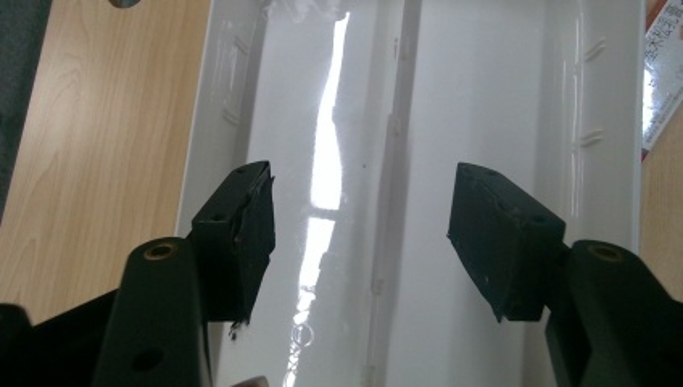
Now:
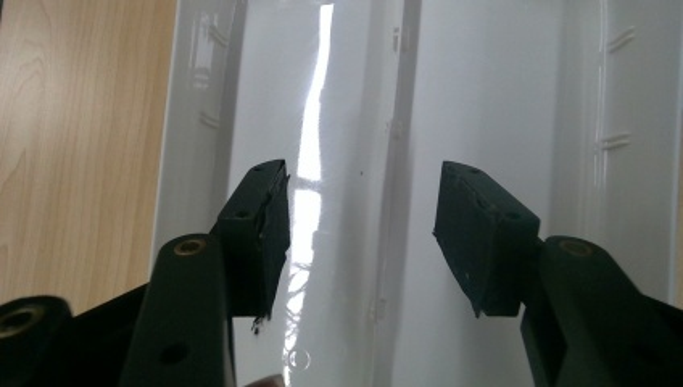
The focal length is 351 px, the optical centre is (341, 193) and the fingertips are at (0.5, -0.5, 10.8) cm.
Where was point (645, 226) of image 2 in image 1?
[615, 215]
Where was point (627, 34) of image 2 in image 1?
[599, 45]
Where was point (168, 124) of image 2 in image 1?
[195, 118]
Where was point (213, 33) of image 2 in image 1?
[237, 42]
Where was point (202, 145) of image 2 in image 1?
[223, 141]
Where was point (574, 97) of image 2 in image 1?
[555, 100]
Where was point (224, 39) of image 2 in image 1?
[246, 48]
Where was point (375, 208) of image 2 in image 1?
[374, 199]
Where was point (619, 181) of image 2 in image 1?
[594, 175]
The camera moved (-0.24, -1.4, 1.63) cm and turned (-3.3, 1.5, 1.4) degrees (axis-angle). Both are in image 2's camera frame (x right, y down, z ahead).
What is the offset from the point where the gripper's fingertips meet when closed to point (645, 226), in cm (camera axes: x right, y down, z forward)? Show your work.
In image 1: (615, 215)
Lens distortion: small
With the camera's turn undone = (615, 215) rotated by (3.3, -1.5, -1.4) degrees = (600, 188)
Shift in x = 600 - 645 = -45 px
Pixels from centre = 600 - 341 = 259 px
Depth = (focal length * move right - pixels from centre * move ahead) / shift = (351 * (-0.24) - 259 * 1.63) / (-45) = (-84.24 - 422.17) / (-45) = -506.41 / (-45) = 11.3 cm
Right of the camera = (x - centre x) * depth / focal length = (645 - 341) * 11.3 / 351 = 9.8 cm
Down from the camera = (y - centre y) * depth / focal length = (226 - 193) * 11.3 / 351 = 1.1 cm
Offset = (right, down, depth) - fingertips = (9.8, 1.1, 11.3) - (0.5, -0.5, 10.8) = (9.3, 1.6, 0.5) cm
Between the fingers? no
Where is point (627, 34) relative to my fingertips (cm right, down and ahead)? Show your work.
In image 1: (599, 45)
Lens distortion: small
With the camera's turn undone = (599, 45) rotated by (3.3, -1.5, -1.4) degrees = (588, 17)
Shift in x = 588 - 627 = -39 px
Pixels from centre = 588 - 341 = 247 px
Depth = (focal length * move right - pixels from centre * move ahead) / shift = (351 * (-0.24) - 247 * 1.63) / (-39) = (-84.24 - 402.61) / (-39) = -486.85 / (-39) = 12.5 cm
Right of the camera = (x - centre x) * depth / focal length = (627 - 341) * 12.5 / 351 = 10.2 cm
Down from the camera = (y - centre y) * depth / focal length = (34 - 193) * 12.5 / 351 = -5.7 cm
Offset = (right, down, depth) - fingertips = (10.2, -5.7, 12.5) - (0.5, -0.5, 10.8) = (9.7, -5.2, 1.7) cm
Between the fingers? no
